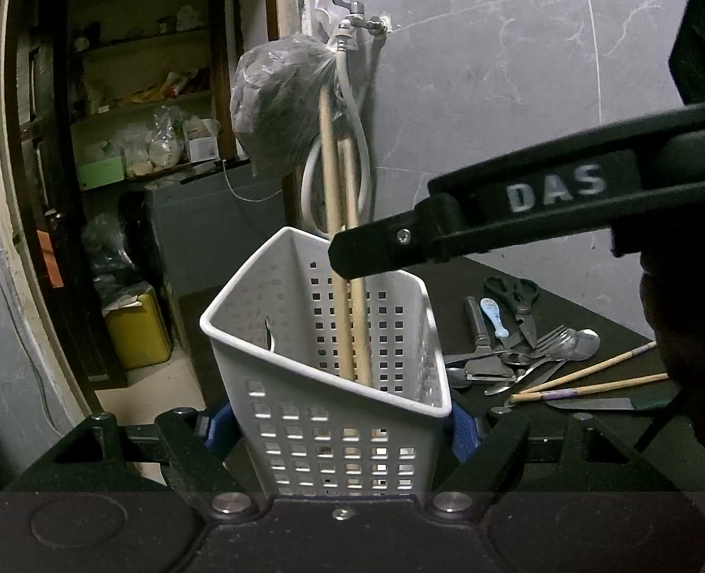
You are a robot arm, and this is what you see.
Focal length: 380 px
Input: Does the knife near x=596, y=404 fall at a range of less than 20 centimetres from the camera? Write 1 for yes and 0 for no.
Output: 0
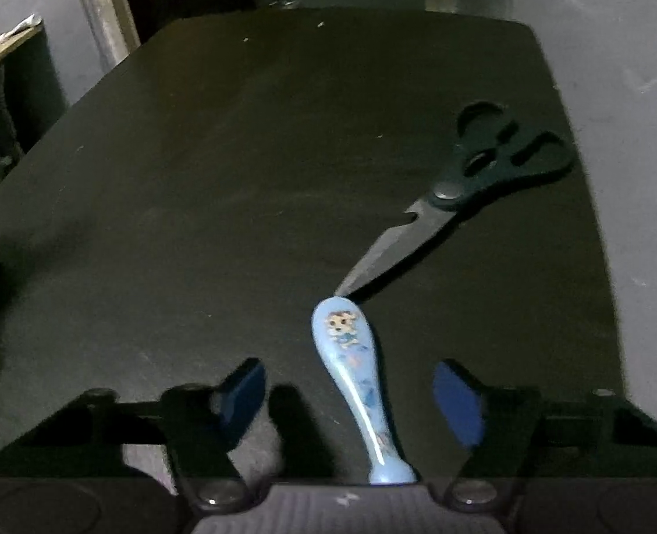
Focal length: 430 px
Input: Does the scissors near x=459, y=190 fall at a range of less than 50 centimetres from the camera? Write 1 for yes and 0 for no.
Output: 1
